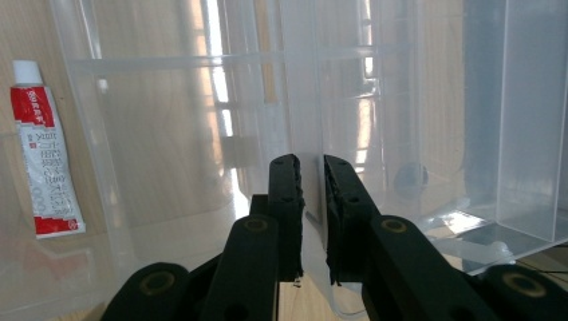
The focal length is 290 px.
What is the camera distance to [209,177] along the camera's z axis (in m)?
0.271

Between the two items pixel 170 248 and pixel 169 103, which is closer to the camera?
pixel 169 103

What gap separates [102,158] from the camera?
0.240 meters

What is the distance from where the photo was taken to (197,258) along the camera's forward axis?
279 millimetres

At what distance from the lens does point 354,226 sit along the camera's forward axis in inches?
2.93

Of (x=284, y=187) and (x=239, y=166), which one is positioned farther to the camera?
(x=239, y=166)

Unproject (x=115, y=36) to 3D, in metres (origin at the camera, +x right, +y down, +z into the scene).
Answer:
(-0.132, -0.097, 0.227)

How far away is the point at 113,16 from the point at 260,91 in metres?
0.130

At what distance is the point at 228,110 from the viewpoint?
0.266 meters

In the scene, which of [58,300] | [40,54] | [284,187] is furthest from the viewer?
[58,300]

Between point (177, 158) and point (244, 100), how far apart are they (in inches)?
3.14

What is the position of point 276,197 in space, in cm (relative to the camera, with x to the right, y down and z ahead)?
(-0.2, 1.0, 8.1)

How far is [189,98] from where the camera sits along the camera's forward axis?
253mm

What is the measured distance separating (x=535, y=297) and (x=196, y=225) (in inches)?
10.22

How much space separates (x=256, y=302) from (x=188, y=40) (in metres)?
0.242

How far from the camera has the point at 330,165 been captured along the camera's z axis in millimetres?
99

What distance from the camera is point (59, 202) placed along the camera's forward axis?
0.225 meters
